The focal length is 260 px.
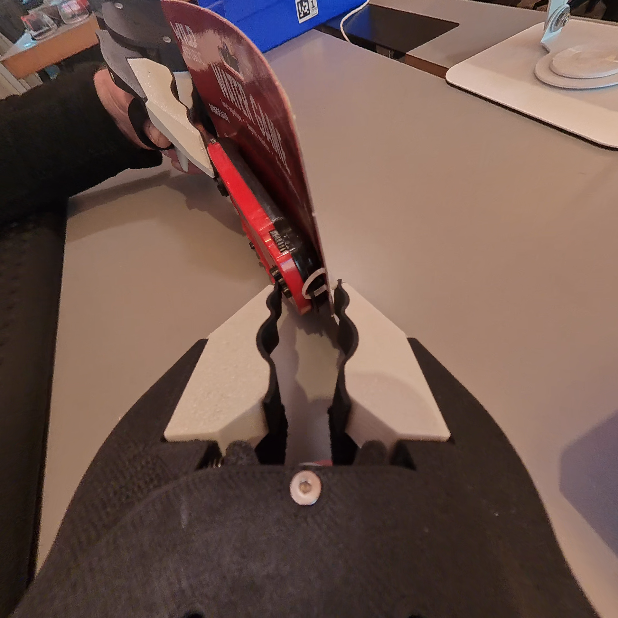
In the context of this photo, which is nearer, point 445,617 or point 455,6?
point 445,617

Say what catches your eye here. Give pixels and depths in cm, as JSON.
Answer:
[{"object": "monitor stand", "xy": [575, 63], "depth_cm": 25.4}]

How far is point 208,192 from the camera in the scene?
0.307 meters

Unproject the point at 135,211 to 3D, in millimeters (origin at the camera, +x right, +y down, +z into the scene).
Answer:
(-216, -121, 322)

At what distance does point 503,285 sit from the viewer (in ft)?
0.573

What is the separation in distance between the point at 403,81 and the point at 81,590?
1.542 feet

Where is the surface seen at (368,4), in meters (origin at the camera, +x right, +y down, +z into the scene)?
(0.114, -0.584, 0.497)

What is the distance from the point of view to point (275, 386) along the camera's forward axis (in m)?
0.075

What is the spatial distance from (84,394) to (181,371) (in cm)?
19.6

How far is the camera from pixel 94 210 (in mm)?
343

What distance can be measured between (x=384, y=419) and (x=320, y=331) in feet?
0.406

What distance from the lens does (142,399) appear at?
0.070m

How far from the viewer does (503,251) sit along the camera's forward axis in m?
0.187

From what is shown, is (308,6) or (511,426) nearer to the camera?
(511,426)

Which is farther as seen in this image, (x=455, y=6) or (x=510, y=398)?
(x=455, y=6)

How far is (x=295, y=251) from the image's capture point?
133 millimetres

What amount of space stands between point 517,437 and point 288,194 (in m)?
0.171

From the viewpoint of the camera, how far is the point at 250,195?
0.149m
